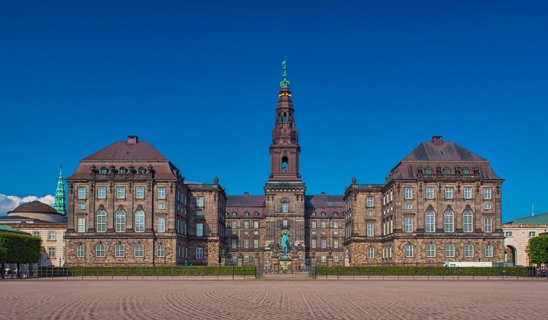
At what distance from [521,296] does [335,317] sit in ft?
64.2

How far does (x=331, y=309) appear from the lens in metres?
32.9

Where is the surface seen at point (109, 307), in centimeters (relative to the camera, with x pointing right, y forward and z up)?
(-827, 3425, -739)

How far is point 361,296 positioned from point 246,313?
12981 millimetres

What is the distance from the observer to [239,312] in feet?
103

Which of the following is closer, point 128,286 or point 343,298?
point 343,298

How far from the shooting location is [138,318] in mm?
28844

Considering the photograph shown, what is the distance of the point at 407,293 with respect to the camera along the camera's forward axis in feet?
150

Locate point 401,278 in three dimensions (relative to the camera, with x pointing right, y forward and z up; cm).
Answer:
(1414, 7569, -1317)

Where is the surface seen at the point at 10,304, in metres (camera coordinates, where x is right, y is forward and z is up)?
(-13.94, 36.03, -7.66)

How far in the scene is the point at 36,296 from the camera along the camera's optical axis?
1695 inches

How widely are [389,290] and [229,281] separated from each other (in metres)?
21.4

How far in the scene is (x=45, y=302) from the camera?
3781 cm

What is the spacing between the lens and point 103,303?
1446 inches

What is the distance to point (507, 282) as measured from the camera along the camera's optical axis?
6662cm

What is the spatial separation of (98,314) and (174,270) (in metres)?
49.9

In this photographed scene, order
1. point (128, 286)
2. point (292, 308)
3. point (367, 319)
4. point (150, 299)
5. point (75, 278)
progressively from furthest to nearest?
point (75, 278) > point (128, 286) > point (150, 299) > point (292, 308) > point (367, 319)

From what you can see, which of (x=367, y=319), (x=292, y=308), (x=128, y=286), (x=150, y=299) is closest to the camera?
(x=367, y=319)

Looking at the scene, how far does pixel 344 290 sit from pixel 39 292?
21232 millimetres

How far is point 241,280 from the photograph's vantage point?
6850cm

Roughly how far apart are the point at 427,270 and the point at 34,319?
5842 cm

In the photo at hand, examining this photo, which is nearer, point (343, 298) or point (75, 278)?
point (343, 298)

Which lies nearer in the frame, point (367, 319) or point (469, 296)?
point (367, 319)
